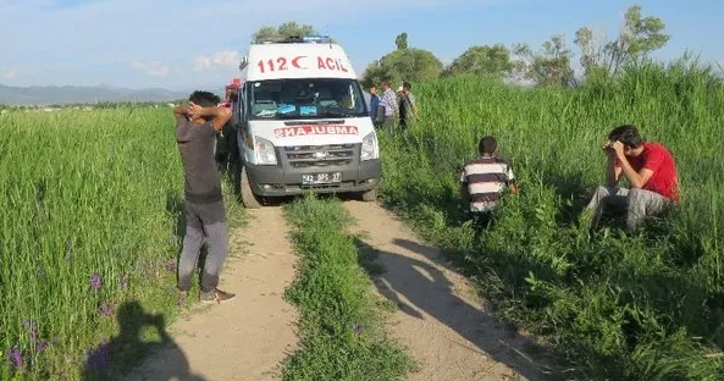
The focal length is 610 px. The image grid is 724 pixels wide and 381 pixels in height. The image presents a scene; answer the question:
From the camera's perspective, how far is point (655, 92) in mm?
11226

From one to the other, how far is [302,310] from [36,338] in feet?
6.49

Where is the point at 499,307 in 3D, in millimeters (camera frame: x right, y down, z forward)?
(1093, 924, 4851)

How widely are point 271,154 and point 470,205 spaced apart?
10.7ft

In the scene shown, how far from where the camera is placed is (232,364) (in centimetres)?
401

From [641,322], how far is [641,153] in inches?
93.1

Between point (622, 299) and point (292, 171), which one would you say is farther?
point (292, 171)

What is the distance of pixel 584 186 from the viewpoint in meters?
6.81

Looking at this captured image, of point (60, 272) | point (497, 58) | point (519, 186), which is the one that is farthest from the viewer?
point (497, 58)

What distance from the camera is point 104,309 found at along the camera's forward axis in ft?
14.0

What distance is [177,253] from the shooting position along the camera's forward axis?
5.97 meters

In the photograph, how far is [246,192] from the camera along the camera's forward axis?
9.06m

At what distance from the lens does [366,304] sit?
4910 mm

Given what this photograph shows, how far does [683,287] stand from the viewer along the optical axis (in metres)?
4.24

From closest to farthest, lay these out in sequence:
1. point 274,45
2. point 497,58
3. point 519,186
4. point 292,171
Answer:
point 519,186, point 292,171, point 274,45, point 497,58

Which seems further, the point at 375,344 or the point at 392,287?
the point at 392,287

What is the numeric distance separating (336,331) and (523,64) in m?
27.3

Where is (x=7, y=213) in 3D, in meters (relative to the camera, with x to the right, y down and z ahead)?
(-2.46, 0.16, 4.21)

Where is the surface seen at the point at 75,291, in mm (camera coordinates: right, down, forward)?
(-1898, 665, 4023)

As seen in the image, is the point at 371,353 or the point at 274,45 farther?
the point at 274,45

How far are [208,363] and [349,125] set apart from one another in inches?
219

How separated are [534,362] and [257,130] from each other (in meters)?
5.98

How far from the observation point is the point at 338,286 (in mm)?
5113
